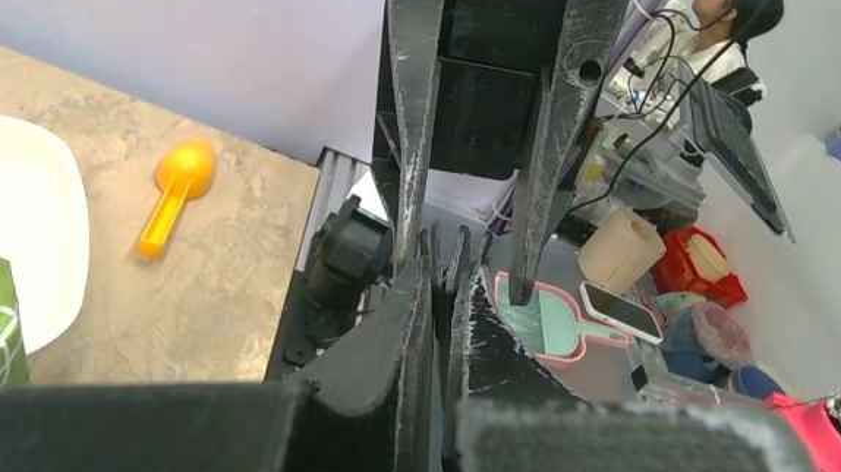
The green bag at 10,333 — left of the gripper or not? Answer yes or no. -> yes
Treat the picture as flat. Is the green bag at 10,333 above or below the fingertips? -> below
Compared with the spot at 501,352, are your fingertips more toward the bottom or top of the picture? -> top
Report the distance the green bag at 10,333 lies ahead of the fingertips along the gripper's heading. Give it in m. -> 0.057 m
